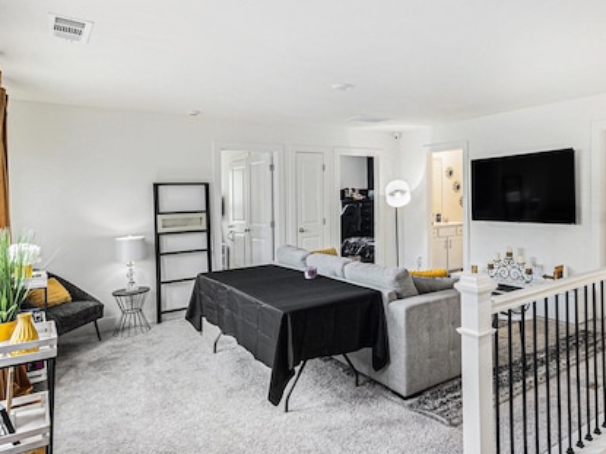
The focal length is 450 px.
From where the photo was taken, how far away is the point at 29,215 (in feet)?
16.1

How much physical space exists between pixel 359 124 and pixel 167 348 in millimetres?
3650

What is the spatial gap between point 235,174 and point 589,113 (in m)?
4.76

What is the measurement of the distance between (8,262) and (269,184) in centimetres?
420

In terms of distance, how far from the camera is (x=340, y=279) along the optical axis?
12.1 feet

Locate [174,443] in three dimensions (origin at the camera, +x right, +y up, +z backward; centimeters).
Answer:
(-71, -122, -278)

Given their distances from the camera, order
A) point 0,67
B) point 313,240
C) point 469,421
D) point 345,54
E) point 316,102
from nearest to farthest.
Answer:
point 469,421 < point 345,54 < point 0,67 < point 316,102 < point 313,240

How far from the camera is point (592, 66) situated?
3.12m

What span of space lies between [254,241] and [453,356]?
3.79m

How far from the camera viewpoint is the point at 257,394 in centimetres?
331

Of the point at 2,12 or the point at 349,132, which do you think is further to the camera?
the point at 349,132

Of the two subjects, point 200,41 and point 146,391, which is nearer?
point 200,41

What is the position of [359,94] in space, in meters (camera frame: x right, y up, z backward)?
(0.55, 1.26, -4.20)

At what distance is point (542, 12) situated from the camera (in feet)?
7.16

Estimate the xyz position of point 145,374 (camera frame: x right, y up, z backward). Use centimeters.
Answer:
(-121, -115, -386)

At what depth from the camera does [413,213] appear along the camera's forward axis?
268 inches

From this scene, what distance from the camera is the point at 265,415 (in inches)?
119

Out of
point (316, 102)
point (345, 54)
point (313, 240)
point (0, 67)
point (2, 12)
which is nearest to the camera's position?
point (2, 12)

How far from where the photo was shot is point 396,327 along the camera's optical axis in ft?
9.91

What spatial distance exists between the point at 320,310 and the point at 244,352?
4.78ft

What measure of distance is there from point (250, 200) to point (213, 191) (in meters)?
0.90

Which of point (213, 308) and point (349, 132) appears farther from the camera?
point (349, 132)

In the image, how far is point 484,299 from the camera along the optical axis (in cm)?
171
